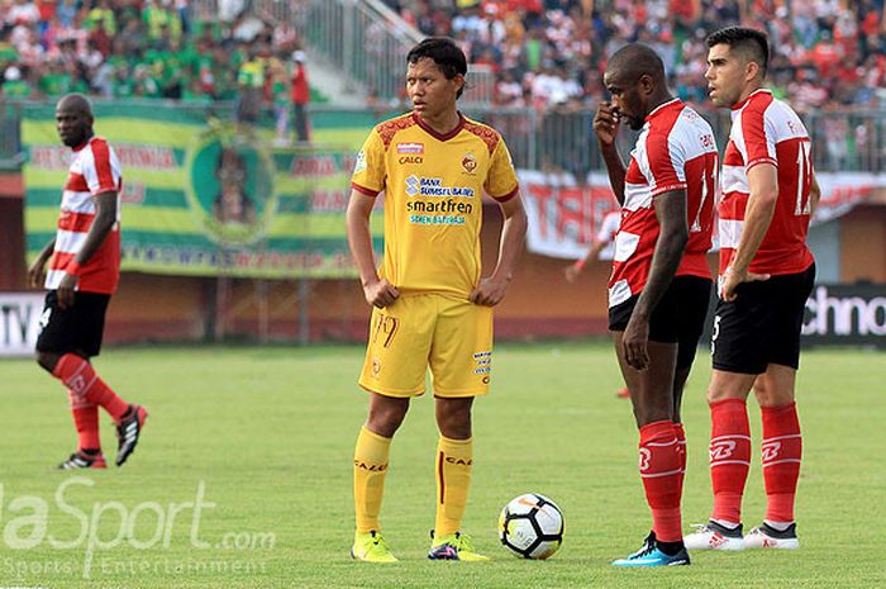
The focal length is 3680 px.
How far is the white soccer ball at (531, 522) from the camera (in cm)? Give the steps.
Edge pixels: (531, 493), (531, 559)
True span ~ 30.3 cm
Span in the image = 559 - 493 = 66 px
Distance = focal length * true span / span in the image = 3680 * 30.3 / 66 = 1689.5 cm
